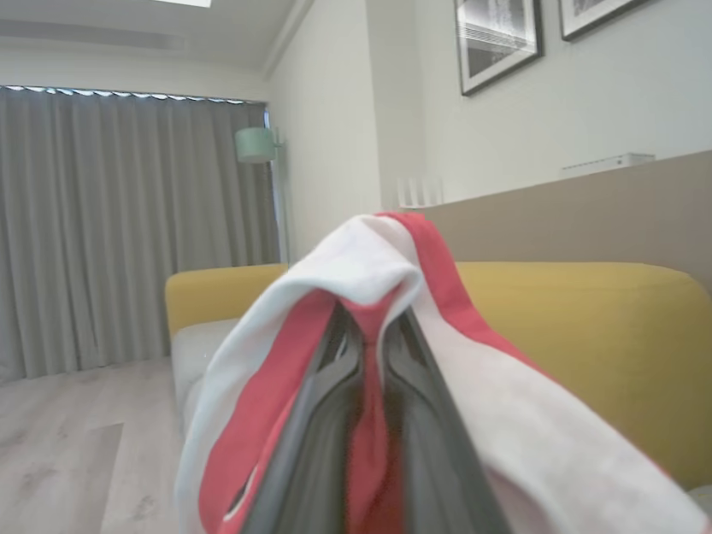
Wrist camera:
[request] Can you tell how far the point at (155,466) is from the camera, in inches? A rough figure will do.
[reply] 60
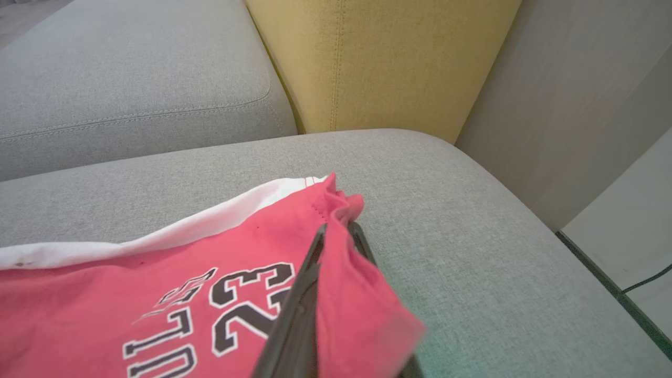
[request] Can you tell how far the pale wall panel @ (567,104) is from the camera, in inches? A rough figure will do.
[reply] 14
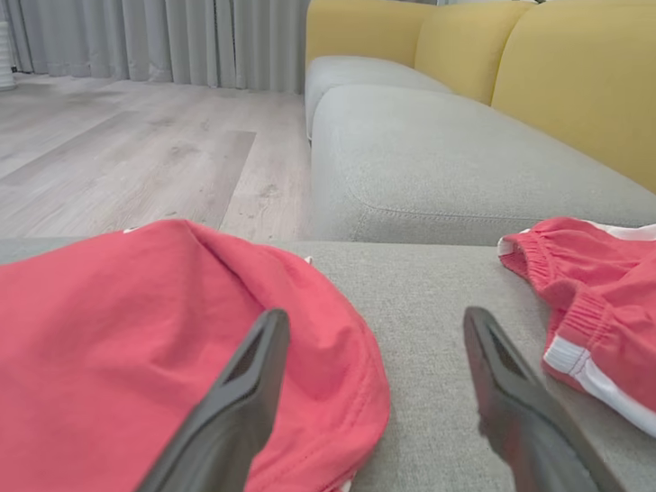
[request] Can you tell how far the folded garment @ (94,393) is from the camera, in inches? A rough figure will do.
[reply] 6
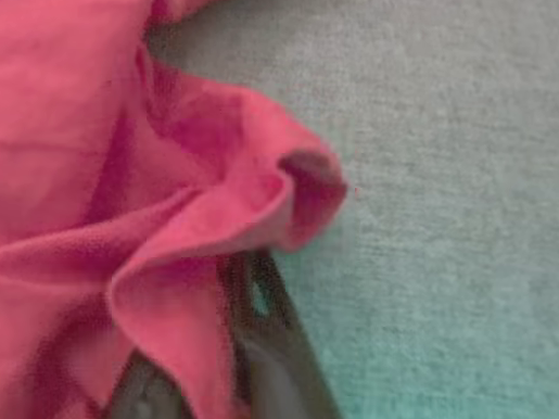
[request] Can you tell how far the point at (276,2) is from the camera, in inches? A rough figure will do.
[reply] 6
